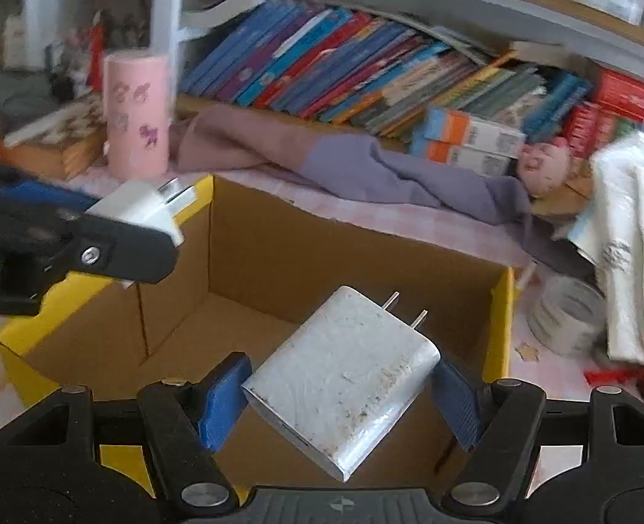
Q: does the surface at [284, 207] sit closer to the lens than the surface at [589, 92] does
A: yes
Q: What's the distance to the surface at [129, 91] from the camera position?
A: In this image, the depth of the surface at [129, 91] is roughly 0.485 meters.
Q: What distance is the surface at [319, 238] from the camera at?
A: The surface at [319, 238] sits 0.326 meters from the camera.
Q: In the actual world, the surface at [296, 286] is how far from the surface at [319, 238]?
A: distance from the surface at [296, 286] to the surface at [319, 238] is roughly 0.049 meters
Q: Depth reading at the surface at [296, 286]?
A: From the lens, the surface at [296, 286] is about 0.355 meters away.
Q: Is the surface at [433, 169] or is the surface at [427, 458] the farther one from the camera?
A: From the camera's viewpoint, the farther of the surface at [433, 169] and the surface at [427, 458] is the surface at [433, 169].
